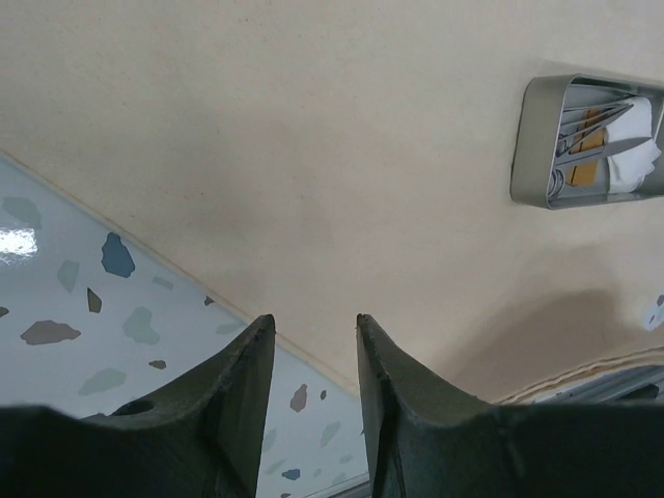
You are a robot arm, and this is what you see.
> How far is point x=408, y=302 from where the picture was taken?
roughly 28cm
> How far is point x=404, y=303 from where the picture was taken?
roughly 28cm
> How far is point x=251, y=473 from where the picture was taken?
roughly 10cm
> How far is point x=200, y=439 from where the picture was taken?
roughly 6cm
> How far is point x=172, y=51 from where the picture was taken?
roughly 17cm
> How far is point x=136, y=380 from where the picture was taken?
roughly 20cm
